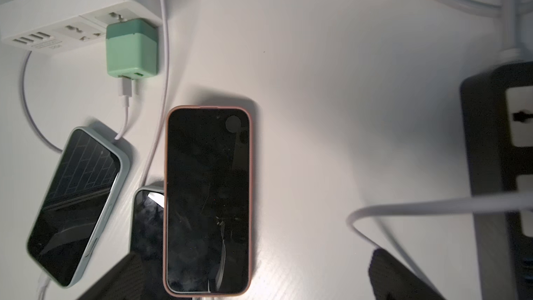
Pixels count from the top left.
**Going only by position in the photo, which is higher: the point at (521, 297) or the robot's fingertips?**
The robot's fingertips are higher in the photo.

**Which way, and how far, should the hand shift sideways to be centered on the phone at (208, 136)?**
3.5 centimetres to the left or so.

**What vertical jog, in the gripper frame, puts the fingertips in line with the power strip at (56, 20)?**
7.1 centimetres up.

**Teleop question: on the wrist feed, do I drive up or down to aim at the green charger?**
I'd say up.

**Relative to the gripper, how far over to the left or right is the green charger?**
About 10.6 centimetres to the left.

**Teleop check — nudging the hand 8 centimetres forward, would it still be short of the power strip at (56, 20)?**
Yes

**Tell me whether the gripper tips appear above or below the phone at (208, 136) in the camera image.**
The gripper tips appear below the phone at (208, 136) in the camera image.

